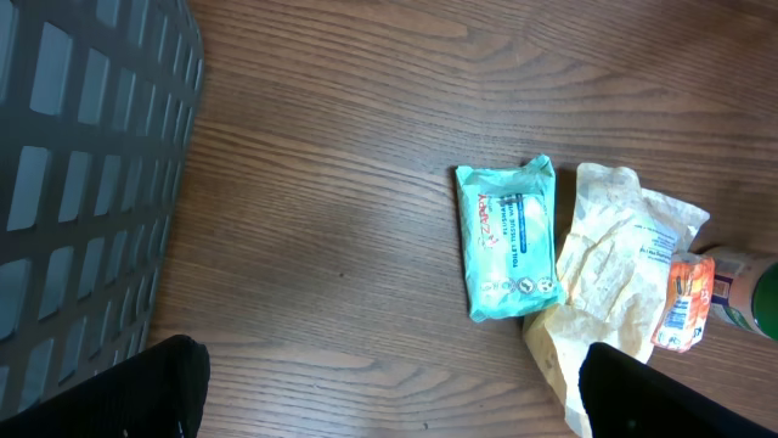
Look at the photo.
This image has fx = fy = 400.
- For the orange packet at 693,268, the stationary target, which direction must the teal packet at 506,196 be moved horizontally in the image?
- Right.
- I'm curious, is the teal packet at 506,196 narrower than 4 cm? Return a boolean.
- False
- To get to the teal packet at 506,196, does the orange packet at 693,268 need to travel up or down in the frame?
- Up.
